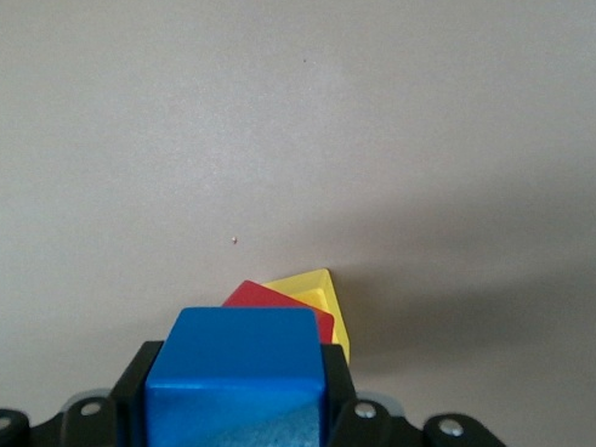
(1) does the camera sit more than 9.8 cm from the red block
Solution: yes
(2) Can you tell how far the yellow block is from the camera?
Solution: Roughly 25.3 cm.
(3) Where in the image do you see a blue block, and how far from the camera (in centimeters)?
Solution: column 234, row 392, 13.3 cm
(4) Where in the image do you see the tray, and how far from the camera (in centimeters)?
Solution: I can't see the tray here.
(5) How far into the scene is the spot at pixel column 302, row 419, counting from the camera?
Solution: Roughly 13.3 cm.
